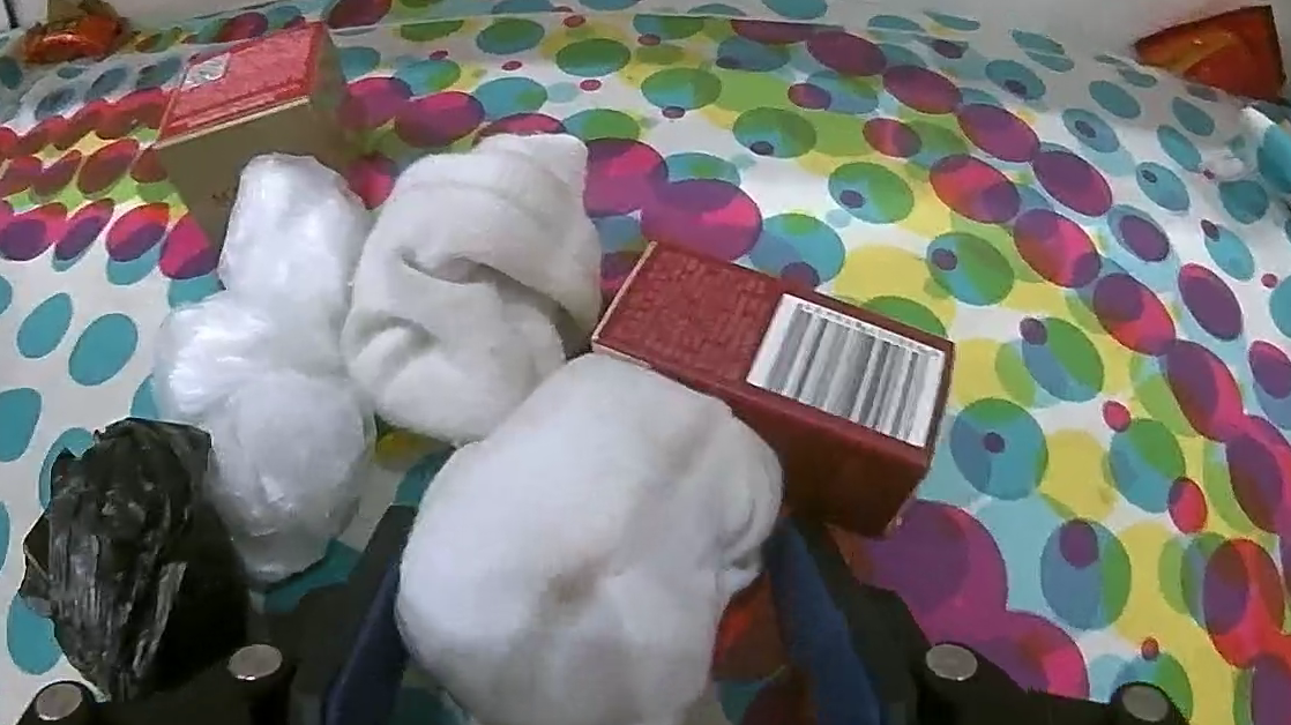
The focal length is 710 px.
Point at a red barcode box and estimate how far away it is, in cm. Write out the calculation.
Location: (843, 387)
Opposite edges: (598, 326), (933, 448)
Size in the image = √((933 - 598)² + (448 - 326)²) = 357 px
True size ≈ 6.1 cm
Depth = focal length · true size / size in the image = 710 · 6.1 / 357 = 12.1 cm
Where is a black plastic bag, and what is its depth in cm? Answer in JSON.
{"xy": [131, 565], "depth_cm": 8.3}
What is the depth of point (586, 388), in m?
0.10
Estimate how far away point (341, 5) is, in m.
0.26
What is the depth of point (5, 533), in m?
0.13
